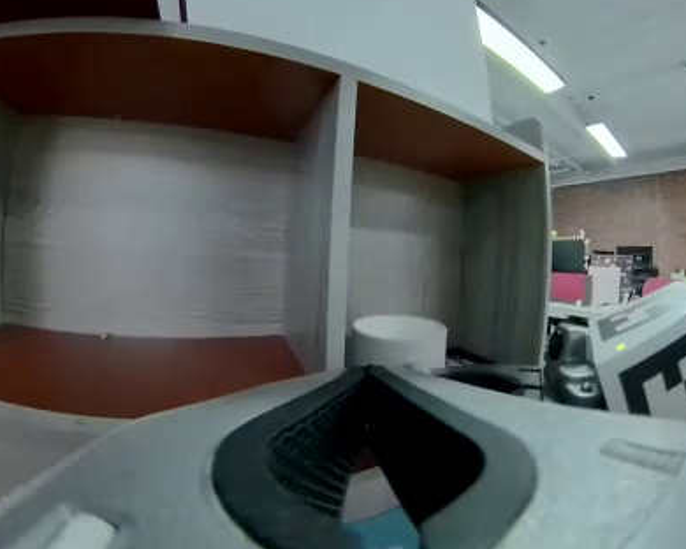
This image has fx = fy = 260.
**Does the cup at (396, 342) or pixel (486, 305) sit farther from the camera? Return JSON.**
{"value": "pixel (486, 305)"}

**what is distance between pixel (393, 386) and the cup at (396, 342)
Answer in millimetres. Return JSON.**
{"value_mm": 108}

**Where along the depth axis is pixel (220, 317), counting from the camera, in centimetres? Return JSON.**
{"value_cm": 24.9}

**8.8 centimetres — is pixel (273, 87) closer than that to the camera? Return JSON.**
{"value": false}

